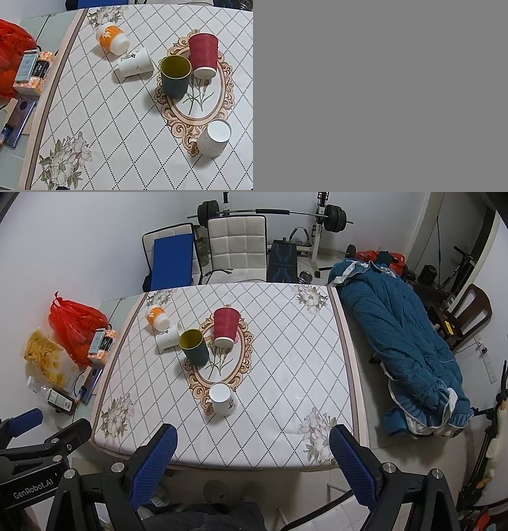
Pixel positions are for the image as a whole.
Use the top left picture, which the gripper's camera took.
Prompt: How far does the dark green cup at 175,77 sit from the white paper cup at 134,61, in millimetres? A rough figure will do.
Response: Around 118 millimeters, point to point.

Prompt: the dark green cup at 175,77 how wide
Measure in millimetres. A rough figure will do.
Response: It measures about 63 millimeters.

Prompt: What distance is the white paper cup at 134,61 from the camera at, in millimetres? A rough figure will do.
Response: The depth is 548 millimeters.

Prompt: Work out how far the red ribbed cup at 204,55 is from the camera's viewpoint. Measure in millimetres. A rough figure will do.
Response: I'd estimate 541 millimeters.

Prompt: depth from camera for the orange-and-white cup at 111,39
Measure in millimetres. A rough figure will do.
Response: It's 575 millimeters away.

